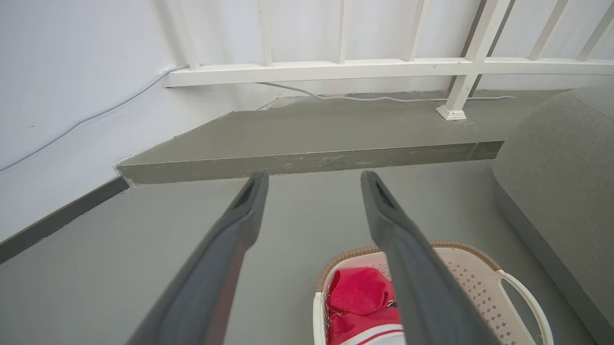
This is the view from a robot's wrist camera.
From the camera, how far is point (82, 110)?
49.4 centimeters

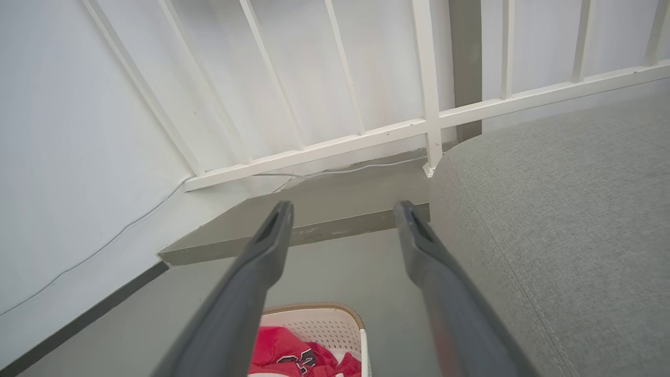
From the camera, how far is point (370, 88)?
93.2 centimeters

